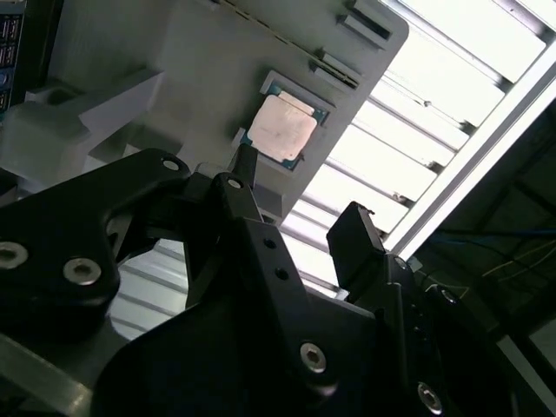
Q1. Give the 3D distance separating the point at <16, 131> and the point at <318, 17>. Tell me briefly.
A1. approx 193 millimetres

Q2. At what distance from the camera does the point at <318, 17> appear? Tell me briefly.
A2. Approximately 234 millimetres.

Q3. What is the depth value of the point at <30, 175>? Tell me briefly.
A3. 141 millimetres.

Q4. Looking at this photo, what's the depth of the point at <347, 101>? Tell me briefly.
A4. It's roughly 261 millimetres from the lens.

